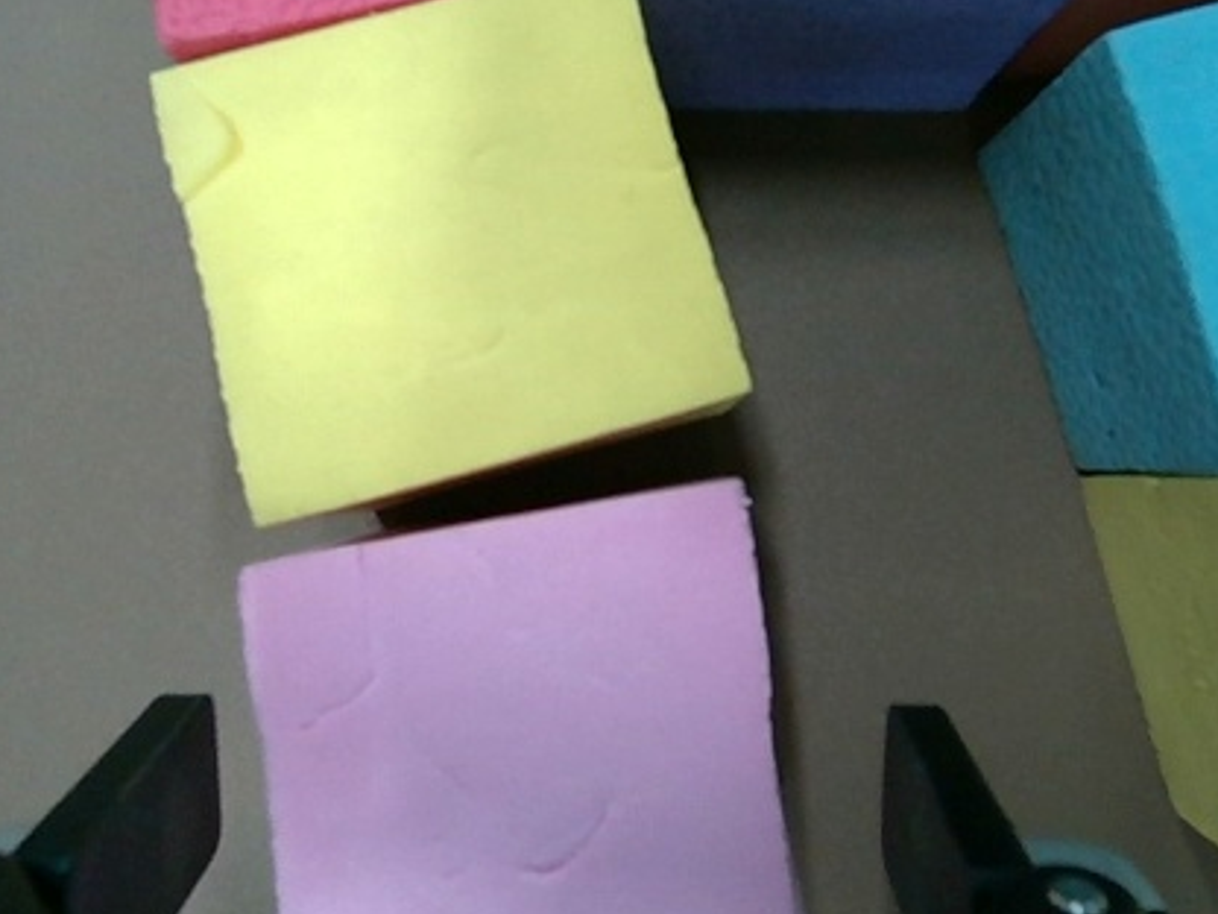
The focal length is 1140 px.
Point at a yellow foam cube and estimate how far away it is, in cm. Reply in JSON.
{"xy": [446, 232], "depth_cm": 14.2}
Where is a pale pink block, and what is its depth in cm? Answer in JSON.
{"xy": [522, 789], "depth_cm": 13.4}
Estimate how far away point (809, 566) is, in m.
0.195
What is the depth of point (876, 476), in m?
0.197
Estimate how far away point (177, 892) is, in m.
0.137
